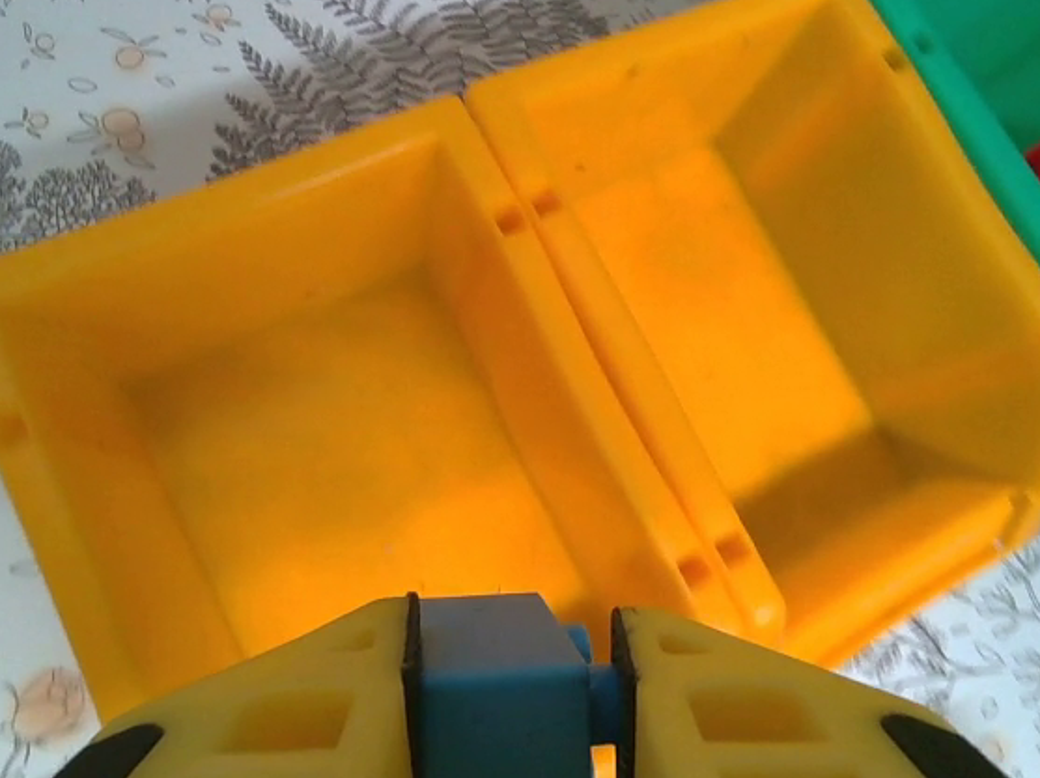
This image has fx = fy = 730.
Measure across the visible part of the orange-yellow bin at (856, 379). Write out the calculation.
True size ≈ 18.3 cm
Opposite edges: (648, 27), (972, 568)
Apparent size = √((972 − 648)² + (568 − 27)²) = 631 px
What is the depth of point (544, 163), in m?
0.171
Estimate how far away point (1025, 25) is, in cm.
27.2
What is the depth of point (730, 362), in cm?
25.1
